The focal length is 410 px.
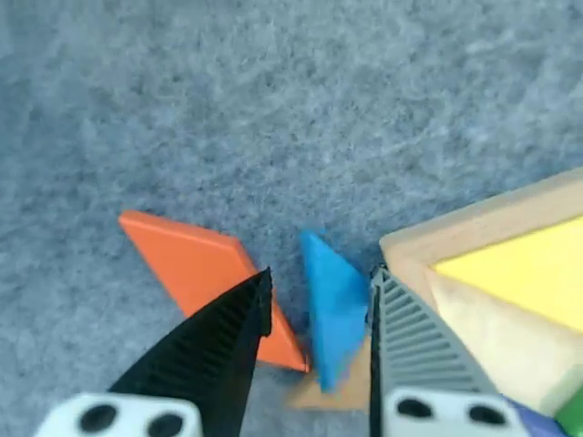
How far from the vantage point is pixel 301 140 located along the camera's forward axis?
0.116 metres

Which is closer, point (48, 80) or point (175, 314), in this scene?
point (48, 80)

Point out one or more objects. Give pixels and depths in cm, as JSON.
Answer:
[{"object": "orange parallelogram", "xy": [196, 264], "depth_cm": 12.1}, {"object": "tan triangle", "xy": [342, 390], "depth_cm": 13.3}, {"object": "blue triangle", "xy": [335, 305], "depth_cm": 12.4}]

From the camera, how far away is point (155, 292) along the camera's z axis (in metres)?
0.135

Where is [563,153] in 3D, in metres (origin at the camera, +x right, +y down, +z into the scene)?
(0.075, -0.019, 0.114)

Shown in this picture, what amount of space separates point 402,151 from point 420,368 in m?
0.059

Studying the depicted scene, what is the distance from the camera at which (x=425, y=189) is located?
0.119m

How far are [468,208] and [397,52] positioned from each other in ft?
0.158

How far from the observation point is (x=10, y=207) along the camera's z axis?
0.417 ft

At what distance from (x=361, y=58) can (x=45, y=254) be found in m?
0.113

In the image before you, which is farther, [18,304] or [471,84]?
[18,304]

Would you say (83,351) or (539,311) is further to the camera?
(83,351)

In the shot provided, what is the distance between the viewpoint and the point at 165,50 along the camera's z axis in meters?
0.110

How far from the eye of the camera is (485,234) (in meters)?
0.114

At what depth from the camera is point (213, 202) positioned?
123 mm

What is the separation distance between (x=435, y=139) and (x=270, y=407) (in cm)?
10.8

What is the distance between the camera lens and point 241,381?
10.2cm

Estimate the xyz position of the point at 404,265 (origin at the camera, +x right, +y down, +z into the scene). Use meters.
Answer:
(0.032, 0.013, 0.118)
